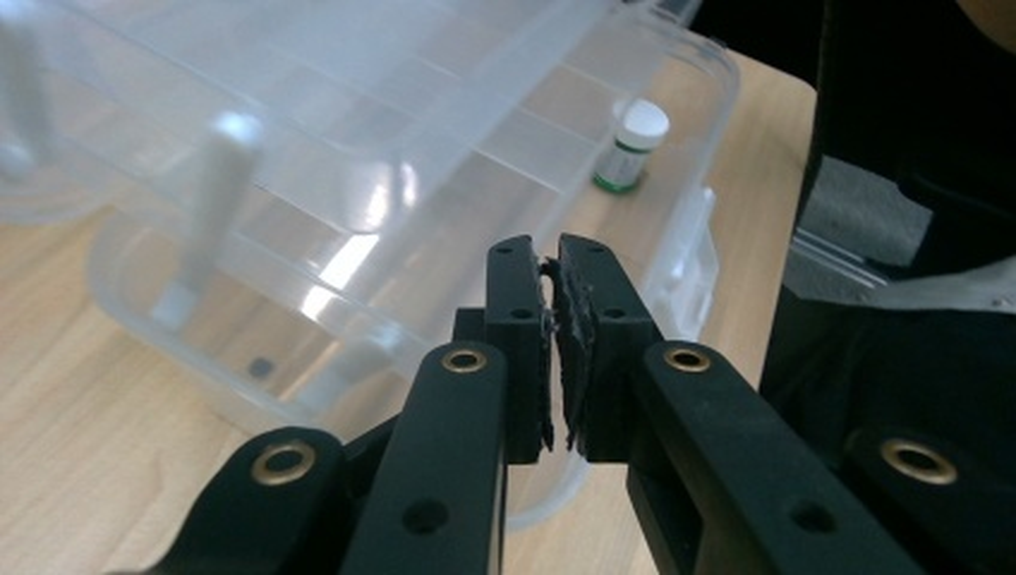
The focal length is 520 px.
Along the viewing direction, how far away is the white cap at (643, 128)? Roughly 34.2 cm.
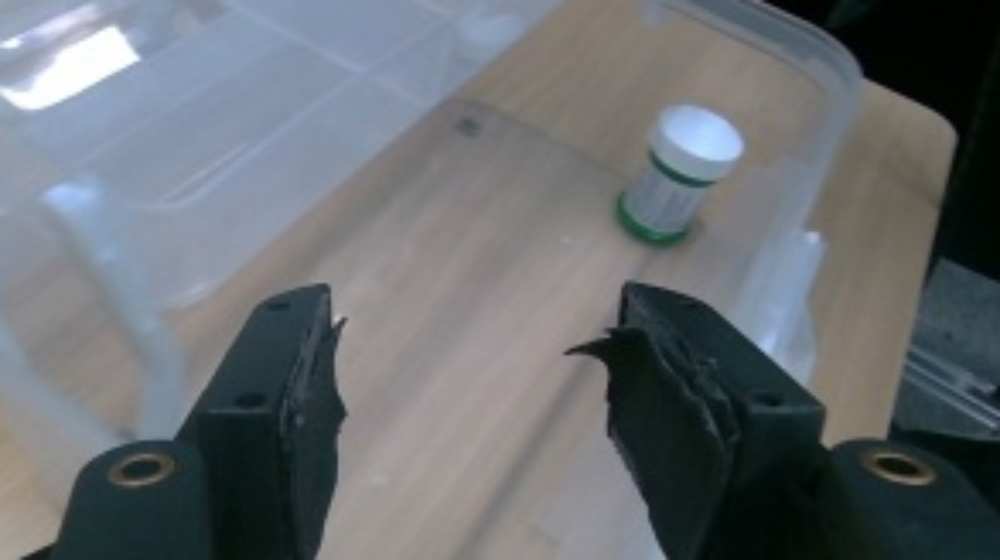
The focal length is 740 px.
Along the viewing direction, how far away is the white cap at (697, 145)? Roughly 33.2 cm.
